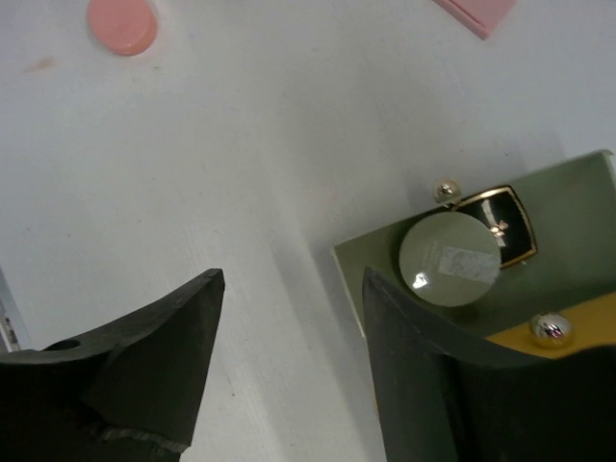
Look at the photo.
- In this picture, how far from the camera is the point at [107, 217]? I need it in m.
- ~0.350m.
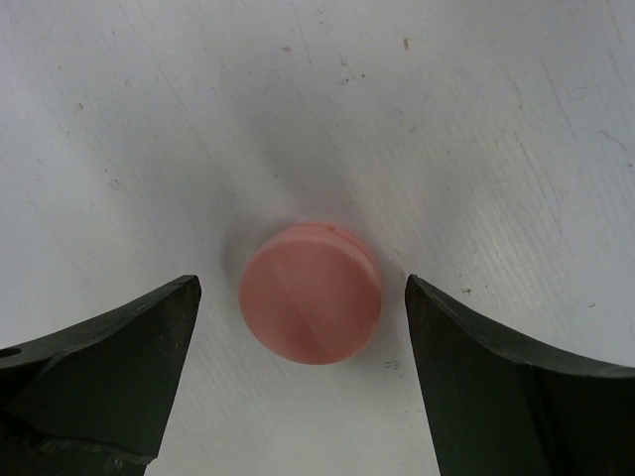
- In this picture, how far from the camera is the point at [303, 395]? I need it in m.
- ~0.178m.
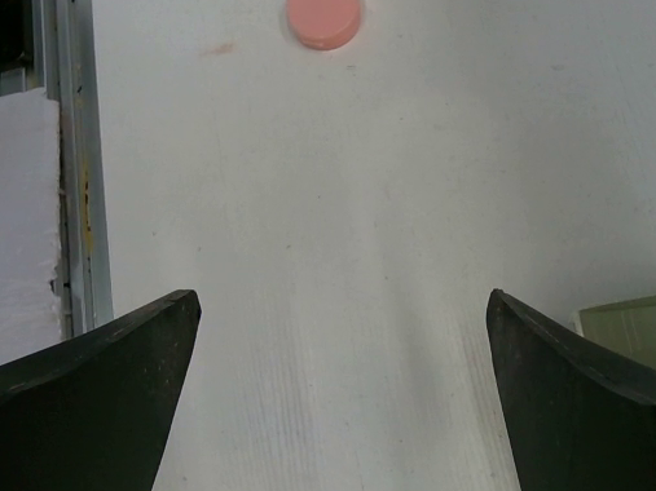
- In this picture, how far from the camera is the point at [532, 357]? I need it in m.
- ~0.110m.
